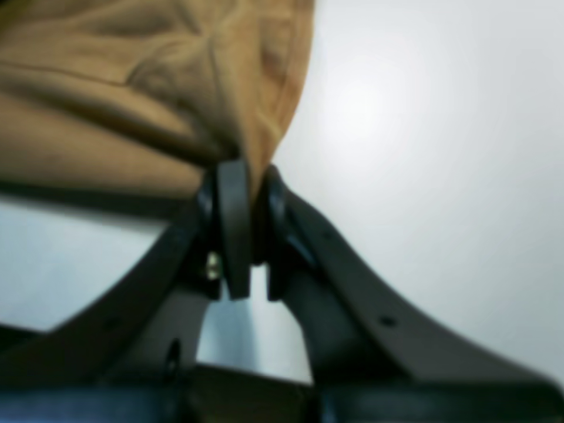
Is the spot at (494, 198) less than 30 cm from the camera? Answer: Yes
Checking: how far is the spot at (529, 16) from my camera right now? Use a full sentence. Answer: The spot at (529, 16) appears at a camera distance of 16.5 cm.
What's the range from the camera to the spot at (164, 125)? Use a full sentence. Answer: By my estimate, the spot at (164, 125) is 12.6 cm from the camera.
Next, the distance between the spot at (419, 245) and the spot at (529, 16). Use a full sentence. Answer: Measured point to point, the spot at (419, 245) and the spot at (529, 16) are 12.5 cm apart.
Tell me how far into the scene the spot at (470, 195) sits, measured from the camera. Use a full sentence. Answer: The z-distance from the camera to the spot at (470, 195) is 15.6 cm.
